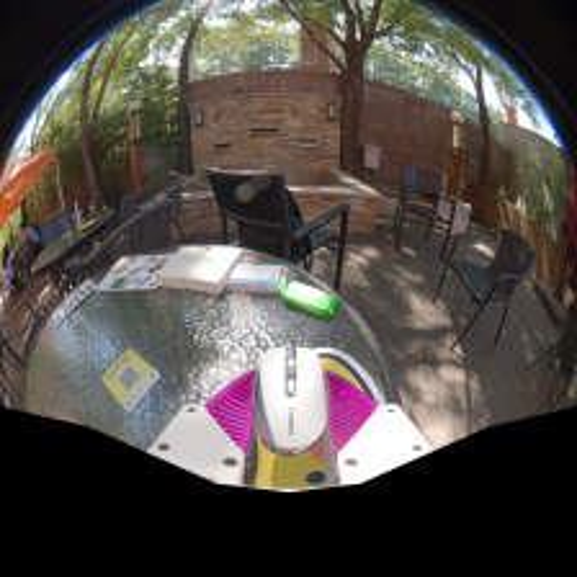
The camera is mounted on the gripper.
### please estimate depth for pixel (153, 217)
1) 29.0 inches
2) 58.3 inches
1

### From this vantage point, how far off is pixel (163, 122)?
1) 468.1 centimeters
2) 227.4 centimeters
2

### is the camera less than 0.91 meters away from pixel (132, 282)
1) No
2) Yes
2

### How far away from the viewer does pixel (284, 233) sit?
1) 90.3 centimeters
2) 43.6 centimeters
1

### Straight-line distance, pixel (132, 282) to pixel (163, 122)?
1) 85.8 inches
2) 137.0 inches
2

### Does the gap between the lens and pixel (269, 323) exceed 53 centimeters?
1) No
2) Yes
1

